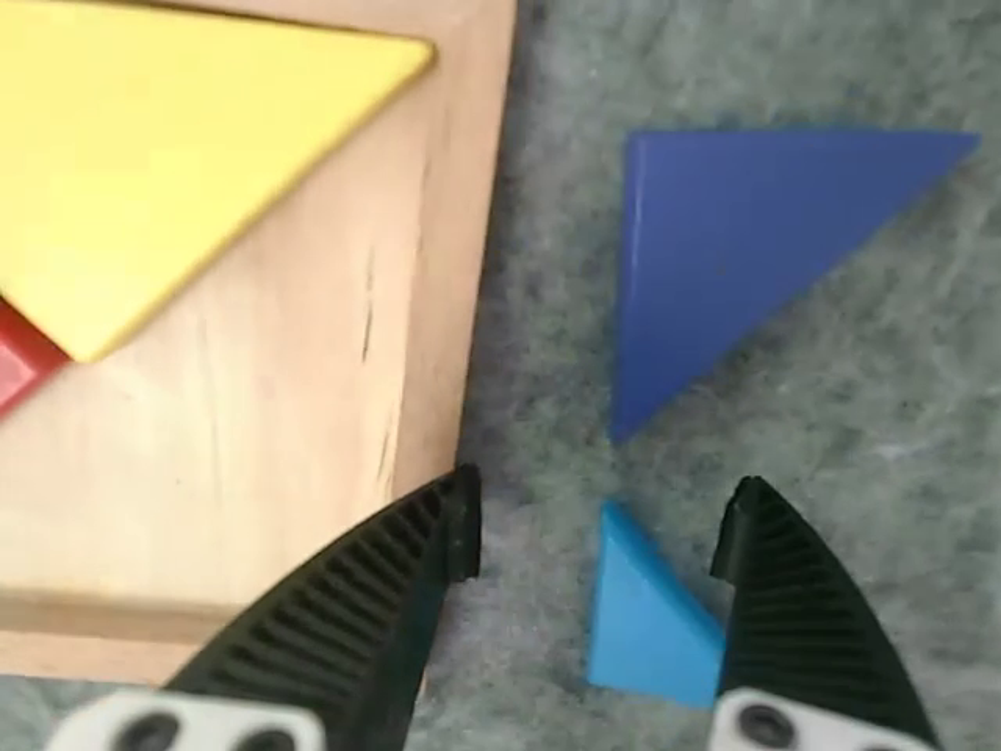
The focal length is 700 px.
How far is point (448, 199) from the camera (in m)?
0.114
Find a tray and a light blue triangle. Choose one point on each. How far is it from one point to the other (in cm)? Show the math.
Tray: at (446, 235), depth ≈ 11.5 cm
Light blue triangle: at (645, 618), depth ≈ 13.2 cm
Offset in the image plane ≈ 7.7 cm
Depth offset = 13.2 - 11.5 = 1.7 cm
Straight-line distance = sqrt(offset in the image plane^2 + depth offset^2) = sqrt(7.7^2 + 1.7^2) = 7.9 cm
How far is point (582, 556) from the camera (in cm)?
13.4
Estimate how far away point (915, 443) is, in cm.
12.8
